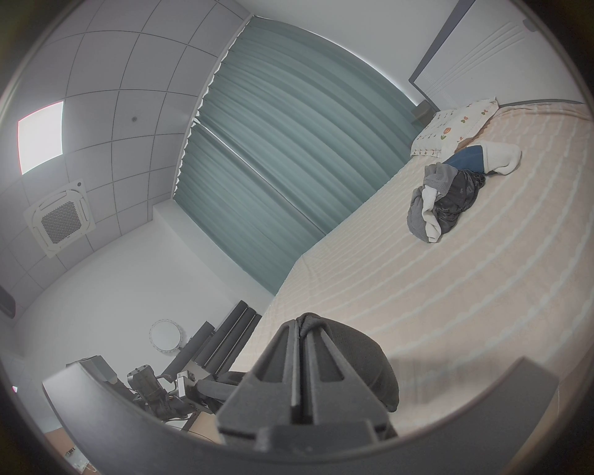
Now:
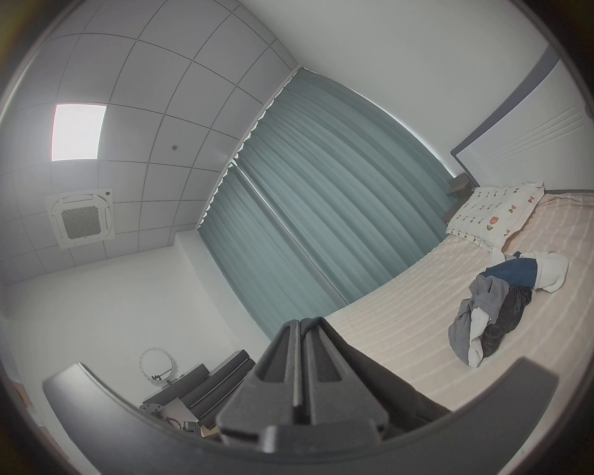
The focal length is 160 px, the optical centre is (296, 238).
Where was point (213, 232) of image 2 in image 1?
[188, 195]
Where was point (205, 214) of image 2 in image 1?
[177, 180]
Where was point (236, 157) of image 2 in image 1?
[197, 114]
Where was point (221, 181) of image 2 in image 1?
[187, 142]
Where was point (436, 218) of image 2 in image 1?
[402, 146]
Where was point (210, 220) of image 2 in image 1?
[183, 184]
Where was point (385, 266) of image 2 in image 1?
[356, 194]
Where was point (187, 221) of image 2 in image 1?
[161, 191]
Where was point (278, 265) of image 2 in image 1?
[257, 211]
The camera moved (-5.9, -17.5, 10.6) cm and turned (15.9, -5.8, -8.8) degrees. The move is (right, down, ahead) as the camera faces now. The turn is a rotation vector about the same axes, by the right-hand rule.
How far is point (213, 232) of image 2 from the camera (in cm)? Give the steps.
Match in image 1: (188, 195)
Lens distortion: too large to triangulate
Estimated depth ≈ 267.9 cm
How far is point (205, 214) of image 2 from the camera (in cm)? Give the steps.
Match in image 1: (177, 180)
Lens distortion: too large to triangulate
Estimated depth ≈ 276.2 cm
